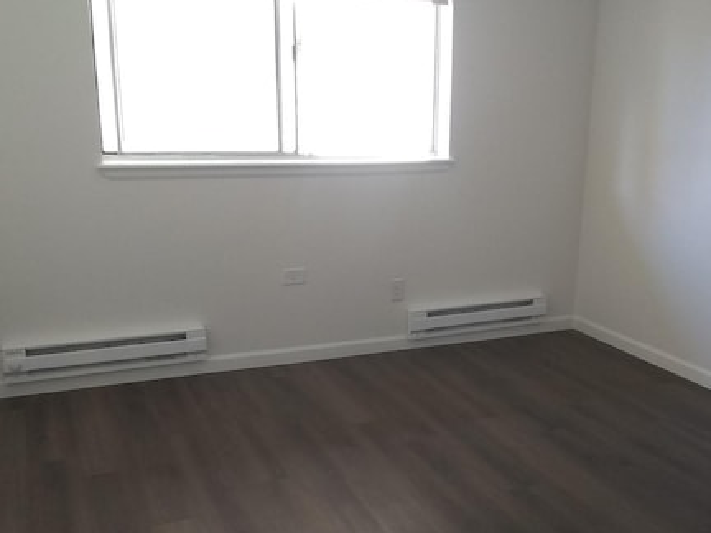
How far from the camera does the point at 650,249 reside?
3.96m

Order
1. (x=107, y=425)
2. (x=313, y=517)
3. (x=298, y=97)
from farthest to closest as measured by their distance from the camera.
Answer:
(x=298, y=97) → (x=107, y=425) → (x=313, y=517)

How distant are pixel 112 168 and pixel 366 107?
134cm

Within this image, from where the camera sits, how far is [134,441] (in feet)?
10.2

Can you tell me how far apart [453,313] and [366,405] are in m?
1.03

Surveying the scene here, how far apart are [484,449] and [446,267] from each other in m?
1.45

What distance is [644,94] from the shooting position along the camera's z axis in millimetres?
3954

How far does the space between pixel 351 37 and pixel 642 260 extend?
199 centimetres

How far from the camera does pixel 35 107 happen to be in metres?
3.40

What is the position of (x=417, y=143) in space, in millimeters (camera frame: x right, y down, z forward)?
(353, -689, 4201)

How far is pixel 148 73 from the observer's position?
3.62m

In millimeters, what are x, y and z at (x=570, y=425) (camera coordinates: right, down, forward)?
(968, 715, 3228)

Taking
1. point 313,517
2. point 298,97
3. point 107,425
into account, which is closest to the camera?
point 313,517

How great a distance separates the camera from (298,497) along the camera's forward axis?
2638mm

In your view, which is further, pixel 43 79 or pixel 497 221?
pixel 497 221

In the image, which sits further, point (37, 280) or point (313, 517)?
point (37, 280)

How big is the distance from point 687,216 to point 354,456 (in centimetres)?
213

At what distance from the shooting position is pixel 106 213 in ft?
11.7

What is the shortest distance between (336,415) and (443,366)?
86cm

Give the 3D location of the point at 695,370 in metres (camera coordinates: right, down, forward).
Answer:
(1.76, 0.54, 3.68)

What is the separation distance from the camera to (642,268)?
403 cm

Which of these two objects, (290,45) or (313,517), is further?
(290,45)

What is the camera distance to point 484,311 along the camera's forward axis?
4.32 m
